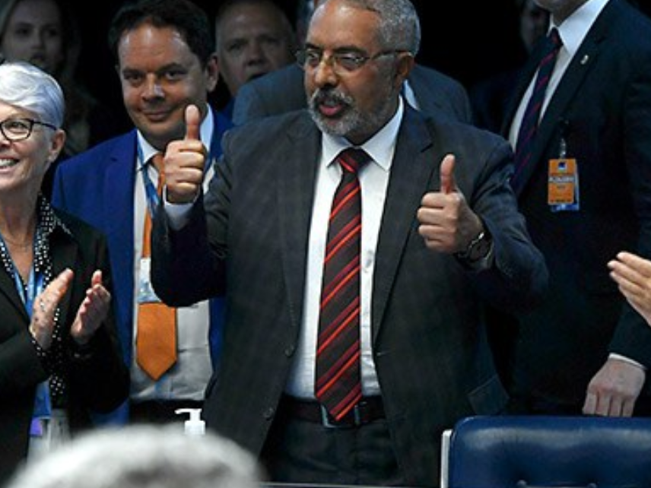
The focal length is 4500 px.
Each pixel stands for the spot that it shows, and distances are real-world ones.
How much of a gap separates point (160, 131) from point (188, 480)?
7.23 meters

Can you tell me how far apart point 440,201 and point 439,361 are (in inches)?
26.0

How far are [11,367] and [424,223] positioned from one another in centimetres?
86

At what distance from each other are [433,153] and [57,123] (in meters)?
0.78

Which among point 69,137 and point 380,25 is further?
point 69,137

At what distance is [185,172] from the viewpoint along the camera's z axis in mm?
8508

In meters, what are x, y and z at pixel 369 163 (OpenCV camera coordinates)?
(0.09, -0.16, 9.17)

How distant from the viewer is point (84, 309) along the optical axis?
864cm

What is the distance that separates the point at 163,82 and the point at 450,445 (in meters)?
1.77

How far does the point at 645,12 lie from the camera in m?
13.4

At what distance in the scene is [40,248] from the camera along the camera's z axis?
9072mm

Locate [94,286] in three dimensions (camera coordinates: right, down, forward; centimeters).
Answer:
(-44, 8, 860)

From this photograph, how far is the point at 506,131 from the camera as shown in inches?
429

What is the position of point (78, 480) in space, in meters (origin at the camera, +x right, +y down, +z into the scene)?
(-0.16, 0.16, 2.96)

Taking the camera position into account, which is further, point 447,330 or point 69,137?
point 69,137

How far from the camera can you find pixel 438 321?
353 inches

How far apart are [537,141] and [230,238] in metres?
1.52

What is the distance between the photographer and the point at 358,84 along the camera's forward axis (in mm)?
8997

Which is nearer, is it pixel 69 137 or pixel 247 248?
pixel 247 248

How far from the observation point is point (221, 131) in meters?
10.6

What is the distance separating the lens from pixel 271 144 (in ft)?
30.4
